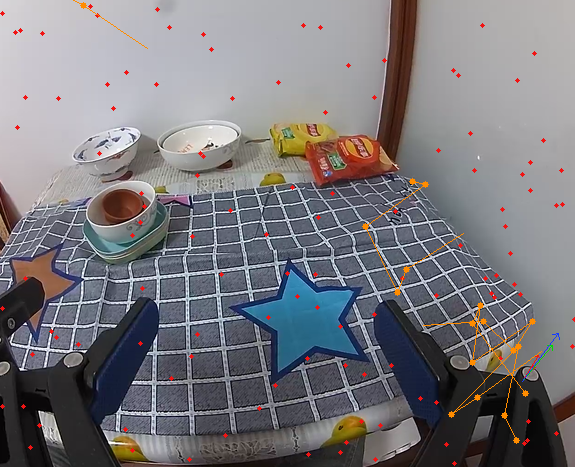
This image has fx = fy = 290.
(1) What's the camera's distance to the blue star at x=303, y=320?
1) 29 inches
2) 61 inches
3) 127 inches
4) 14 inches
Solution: 4)
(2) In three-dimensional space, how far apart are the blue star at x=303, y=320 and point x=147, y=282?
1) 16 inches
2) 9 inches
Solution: 2)
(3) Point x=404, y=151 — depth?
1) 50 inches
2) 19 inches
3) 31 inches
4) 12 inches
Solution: 3)
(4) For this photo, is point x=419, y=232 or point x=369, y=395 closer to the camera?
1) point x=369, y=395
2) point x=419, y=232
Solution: 1)
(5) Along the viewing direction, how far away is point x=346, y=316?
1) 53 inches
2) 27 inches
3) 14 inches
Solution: 3)
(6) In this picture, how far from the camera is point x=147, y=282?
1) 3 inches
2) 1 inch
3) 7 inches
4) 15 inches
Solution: 4)
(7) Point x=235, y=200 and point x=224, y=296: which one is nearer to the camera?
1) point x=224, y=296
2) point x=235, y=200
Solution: 1)
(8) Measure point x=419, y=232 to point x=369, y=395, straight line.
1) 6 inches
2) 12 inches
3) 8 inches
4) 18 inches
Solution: 2)
